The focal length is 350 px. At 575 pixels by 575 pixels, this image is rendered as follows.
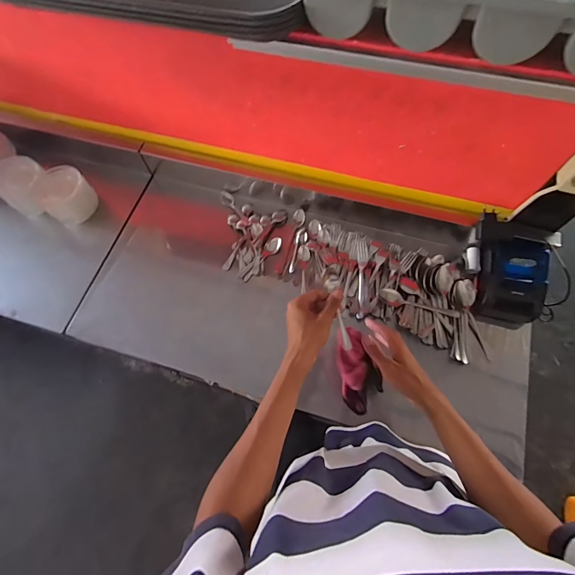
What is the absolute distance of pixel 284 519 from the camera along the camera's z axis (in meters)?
0.359

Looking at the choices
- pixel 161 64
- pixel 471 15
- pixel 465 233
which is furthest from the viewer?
pixel 465 233

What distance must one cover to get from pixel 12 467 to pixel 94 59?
1.788 meters

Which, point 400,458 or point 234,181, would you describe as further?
point 234,181

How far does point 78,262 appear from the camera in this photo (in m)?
0.926

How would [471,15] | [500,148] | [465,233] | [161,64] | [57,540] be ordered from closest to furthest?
[471,15] → [500,148] → [161,64] → [465,233] → [57,540]

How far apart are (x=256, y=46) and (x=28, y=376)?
6.298ft

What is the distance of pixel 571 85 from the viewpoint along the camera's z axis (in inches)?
19.59

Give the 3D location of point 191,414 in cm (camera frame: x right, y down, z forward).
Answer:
(-41.6, 55.1, 150.7)

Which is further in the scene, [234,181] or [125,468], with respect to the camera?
[125,468]

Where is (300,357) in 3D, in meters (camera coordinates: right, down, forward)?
(0.018, 0.095, 0.474)

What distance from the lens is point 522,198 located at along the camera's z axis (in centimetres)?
73.4

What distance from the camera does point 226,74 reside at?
0.677m

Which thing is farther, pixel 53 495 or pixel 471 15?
pixel 53 495

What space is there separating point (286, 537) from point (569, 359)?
5.882 ft

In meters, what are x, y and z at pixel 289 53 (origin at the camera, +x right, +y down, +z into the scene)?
(0.003, -0.378, 0.560)

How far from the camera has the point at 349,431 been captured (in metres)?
0.644

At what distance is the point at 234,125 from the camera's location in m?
0.784

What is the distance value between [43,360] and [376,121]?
75.70 inches

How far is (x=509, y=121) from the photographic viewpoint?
1.900 feet

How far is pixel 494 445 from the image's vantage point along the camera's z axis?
2.231 feet

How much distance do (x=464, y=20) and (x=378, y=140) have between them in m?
0.249

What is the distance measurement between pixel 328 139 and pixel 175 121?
0.395m
